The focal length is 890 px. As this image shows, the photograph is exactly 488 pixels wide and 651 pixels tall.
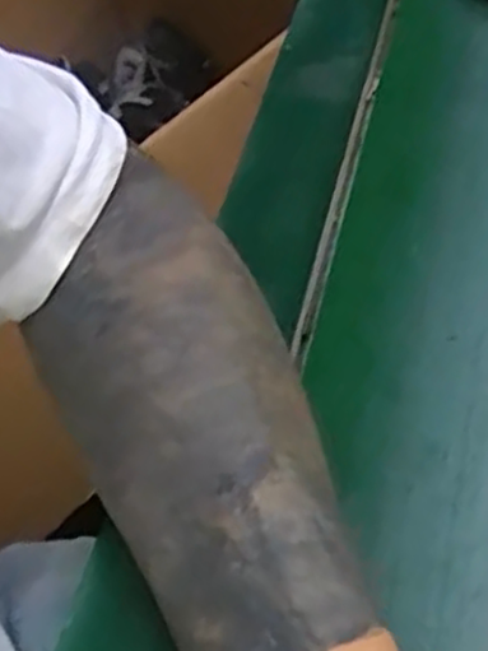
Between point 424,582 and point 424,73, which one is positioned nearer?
point 424,582

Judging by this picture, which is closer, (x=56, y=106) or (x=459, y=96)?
(x=56, y=106)

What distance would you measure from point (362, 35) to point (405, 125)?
0.06 m

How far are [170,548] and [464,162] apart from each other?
30.4 centimetres

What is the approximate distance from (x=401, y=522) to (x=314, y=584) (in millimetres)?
82

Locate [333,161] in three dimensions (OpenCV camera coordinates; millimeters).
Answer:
(44, -81, 430)

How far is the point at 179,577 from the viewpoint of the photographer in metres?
0.27

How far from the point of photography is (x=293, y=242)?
40.9cm

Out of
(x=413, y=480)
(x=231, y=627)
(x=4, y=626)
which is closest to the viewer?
(x=231, y=627)

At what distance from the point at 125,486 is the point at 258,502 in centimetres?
4.6

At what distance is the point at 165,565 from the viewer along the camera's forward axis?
27.4cm

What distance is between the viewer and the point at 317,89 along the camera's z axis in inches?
17.82

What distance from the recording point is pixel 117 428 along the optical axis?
0.29 metres

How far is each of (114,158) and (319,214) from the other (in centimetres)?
12.3

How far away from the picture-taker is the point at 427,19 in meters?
0.50

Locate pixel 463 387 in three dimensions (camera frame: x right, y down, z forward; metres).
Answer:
(0.087, 0.025, 0.344)

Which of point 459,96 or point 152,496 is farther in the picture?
point 459,96

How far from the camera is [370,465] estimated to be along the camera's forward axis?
0.33 metres

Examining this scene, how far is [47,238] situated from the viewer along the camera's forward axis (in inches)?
12.36

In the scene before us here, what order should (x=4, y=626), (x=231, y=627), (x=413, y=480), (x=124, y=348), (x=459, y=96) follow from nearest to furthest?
(x=231, y=627), (x=124, y=348), (x=413, y=480), (x=4, y=626), (x=459, y=96)

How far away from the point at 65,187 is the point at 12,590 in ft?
0.79

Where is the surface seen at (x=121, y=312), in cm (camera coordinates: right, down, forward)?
(-4.0, -0.4, 30.0)

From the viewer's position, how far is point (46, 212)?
1.028 ft
